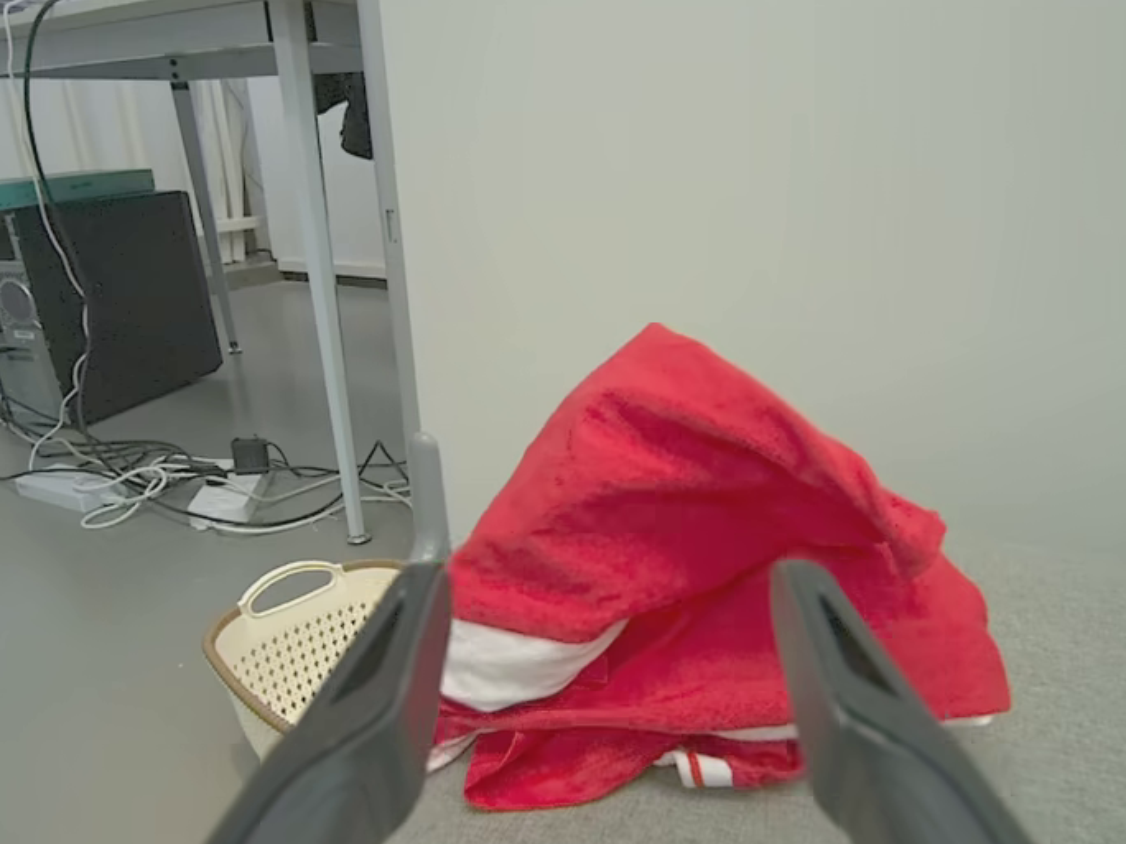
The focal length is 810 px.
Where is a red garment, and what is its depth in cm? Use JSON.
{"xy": [683, 482], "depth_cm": 25.6}
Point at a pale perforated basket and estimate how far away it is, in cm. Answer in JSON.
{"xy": [274, 647], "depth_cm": 78.8}
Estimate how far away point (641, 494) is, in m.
0.26
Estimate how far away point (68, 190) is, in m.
1.53
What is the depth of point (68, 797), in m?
0.81
